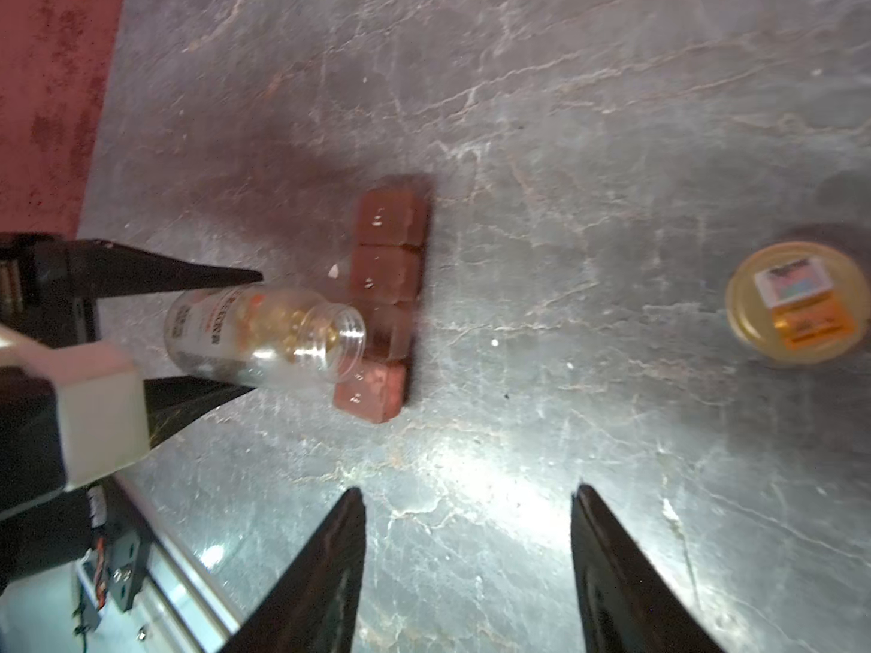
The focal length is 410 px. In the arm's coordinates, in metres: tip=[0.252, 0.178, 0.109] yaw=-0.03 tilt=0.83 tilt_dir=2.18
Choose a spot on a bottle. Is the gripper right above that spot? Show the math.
Bottle: at (268, 336)
Going straight down, the gripper lands at: (580, 441)
Error right in the picture: about -0.122 m
Error up in the picture: about 0.042 m
Picture right, in the arm's axes = (cos(yaw), sin(yaw)) = (cos(-0.03), sin(-0.03)) = (1.000, -0.030)
Picture up, in the arm's axes = (-sin(yaw), cos(yaw)) = (0.030, 1.000)
Move = error right * picture right + error up * picture up = -0.122 * (1.000, -0.030) + 0.042 * (0.030, 1.000) = (-0.121, 0.046) m
New position = tip + move = (0.252, 0.178) + (-0.121, 0.046) = (0.131, 0.224) m
Length of the move = sqrt((-0.121)^2 + 0.046^2) = 0.129 m
Lined up (within 0.02 m)? 0.129 >= 0.02, so no
